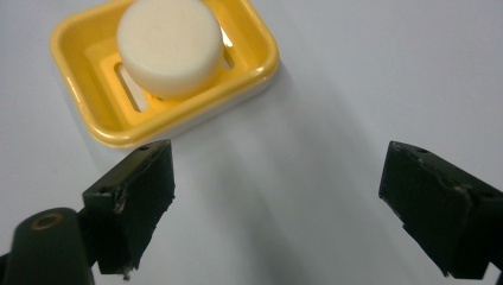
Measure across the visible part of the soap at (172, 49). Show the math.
Physical size ≈ 6.1 cm
Edges: (119, 49), (222, 49)
Size in the image = 222 - 119 = 103 px
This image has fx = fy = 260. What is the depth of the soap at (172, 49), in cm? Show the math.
Depth = focal length · physical size / size in the image = 260 · 6.1 / 103 = 15.4 cm
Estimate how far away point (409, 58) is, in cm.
22.8
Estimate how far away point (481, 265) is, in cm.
6.6
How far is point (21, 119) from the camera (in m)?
0.179
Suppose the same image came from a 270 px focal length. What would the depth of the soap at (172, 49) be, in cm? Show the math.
Depth = focal length · physical size / size in the image = 270 · 6.1 / 103 = 16.0 cm
